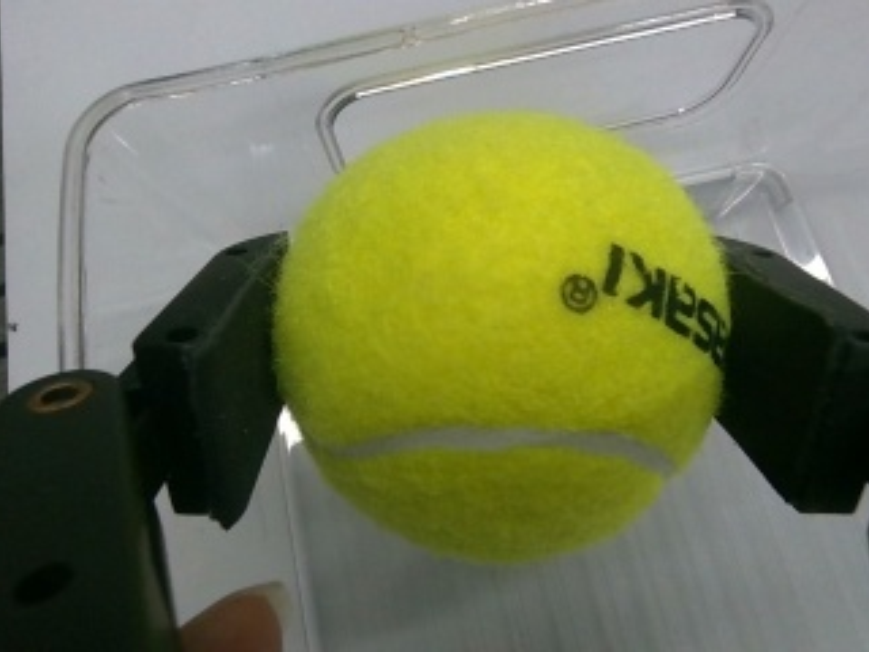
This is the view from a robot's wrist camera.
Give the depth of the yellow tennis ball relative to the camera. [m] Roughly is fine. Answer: 0.07 m or so.
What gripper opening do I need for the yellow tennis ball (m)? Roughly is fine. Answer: 0.07 m, roughly.
